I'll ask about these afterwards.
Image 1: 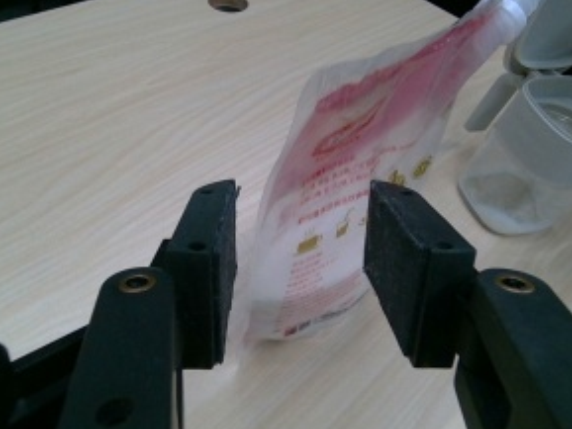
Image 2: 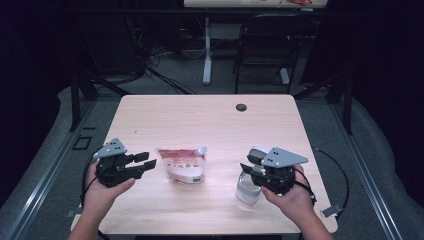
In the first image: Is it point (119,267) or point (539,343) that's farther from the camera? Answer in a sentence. Between point (119,267) and point (539,343), the greater distance from the camera belongs to point (119,267).
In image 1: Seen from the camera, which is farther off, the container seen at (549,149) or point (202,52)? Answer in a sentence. Comparing point (202,52) and the container seen at (549,149), the more distant object is point (202,52).
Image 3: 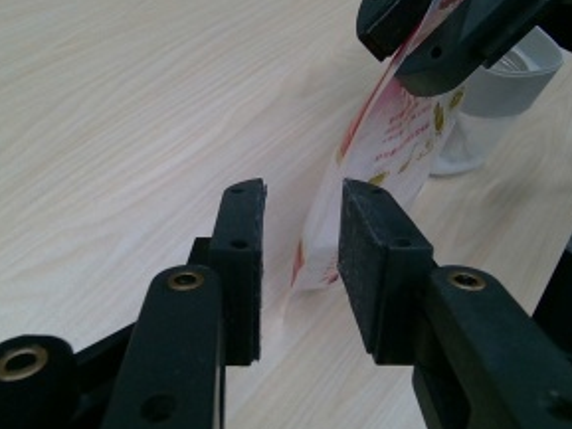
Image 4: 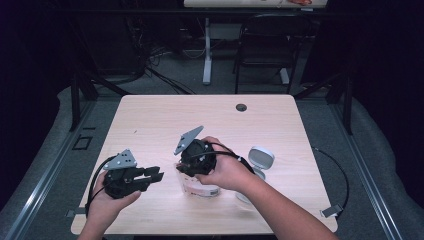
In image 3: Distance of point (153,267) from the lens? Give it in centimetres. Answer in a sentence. From where the picture was taken, point (153,267) is about 26.8 centimeters away.
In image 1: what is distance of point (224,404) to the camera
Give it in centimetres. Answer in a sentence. In camera coordinates, point (224,404) has a depth of 24.4 centimeters.
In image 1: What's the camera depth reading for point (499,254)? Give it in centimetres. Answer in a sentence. Seen from the camera, point (499,254) lies at a depth of 34.5 centimeters.
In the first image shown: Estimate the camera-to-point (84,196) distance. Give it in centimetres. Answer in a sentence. In camera coordinates, point (84,196) has a depth of 31.7 centimeters.
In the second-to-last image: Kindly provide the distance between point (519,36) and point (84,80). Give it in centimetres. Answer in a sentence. From point (519,36) to point (84,80) it is 33.9 centimeters.
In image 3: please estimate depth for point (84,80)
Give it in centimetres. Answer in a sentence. In camera coordinates, point (84,80) has a depth of 35.4 centimeters.
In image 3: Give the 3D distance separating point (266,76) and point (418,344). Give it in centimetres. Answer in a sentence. Between point (266,76) and point (418,344), the distance is 35.1 centimeters.
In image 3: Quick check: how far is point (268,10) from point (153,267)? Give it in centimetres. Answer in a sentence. The real-world distance between point (268,10) and point (153,267) is approximately 32.1 centimeters.
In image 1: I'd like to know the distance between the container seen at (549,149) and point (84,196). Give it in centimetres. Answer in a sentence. The real-world distance between the container seen at (549,149) and point (84,196) is approximately 33.1 centimeters.
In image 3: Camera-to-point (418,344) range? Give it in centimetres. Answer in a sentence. Point (418,344) lies at roughly 8.1 centimeters from the camera.
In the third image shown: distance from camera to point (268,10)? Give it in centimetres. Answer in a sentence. The estimated depth of point (268,10) from the camera is 45.7 centimeters.
